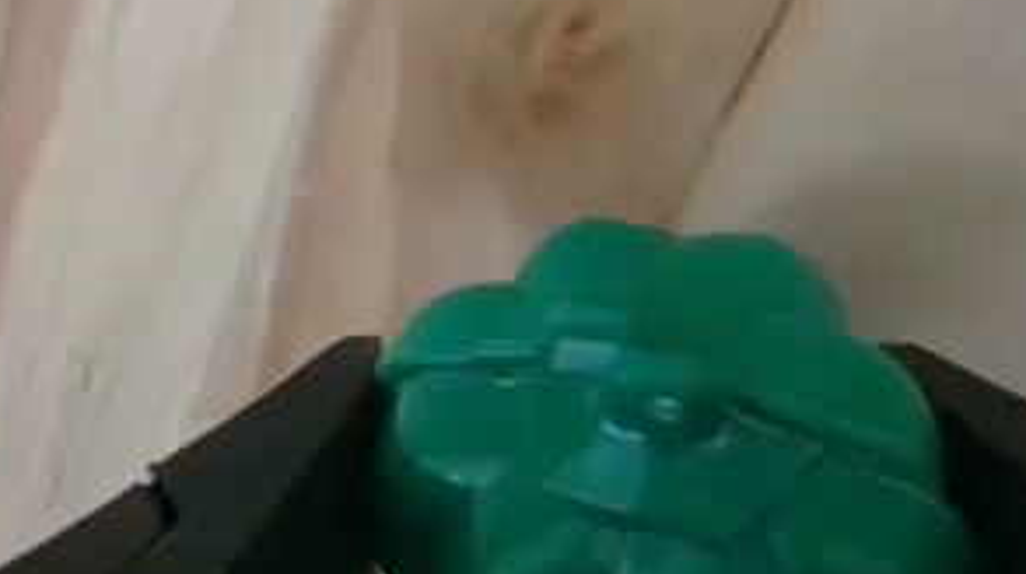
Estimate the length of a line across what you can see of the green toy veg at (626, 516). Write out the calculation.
True size ≈ 4.2 cm
Edges: (379, 516), (954, 516)
Size in pixels = 954 - 379 = 575 px
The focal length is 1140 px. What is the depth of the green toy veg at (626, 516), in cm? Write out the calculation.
Depth = focal length * true size / size in pixels = 1140 * 4.2 / 575 = 8.3 cm
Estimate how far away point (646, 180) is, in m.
0.133
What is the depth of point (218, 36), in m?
0.132
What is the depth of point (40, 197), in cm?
14.7
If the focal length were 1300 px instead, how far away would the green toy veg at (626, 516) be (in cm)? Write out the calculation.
Depth = focal length * true size / size in pixels = 1300 * 4.2 / 575 = 9.5 cm
